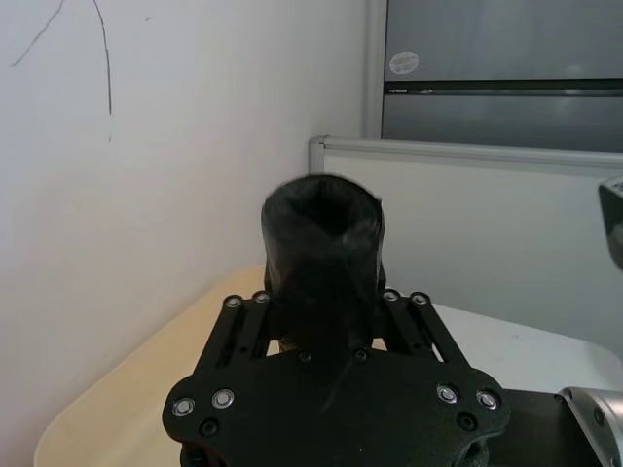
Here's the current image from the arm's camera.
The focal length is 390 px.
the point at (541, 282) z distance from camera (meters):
0.674
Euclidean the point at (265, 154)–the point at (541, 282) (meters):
0.531
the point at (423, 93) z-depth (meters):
1.013
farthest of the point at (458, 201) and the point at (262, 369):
point at (458, 201)
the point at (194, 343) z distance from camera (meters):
0.459
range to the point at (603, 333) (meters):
0.659
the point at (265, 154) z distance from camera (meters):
0.626
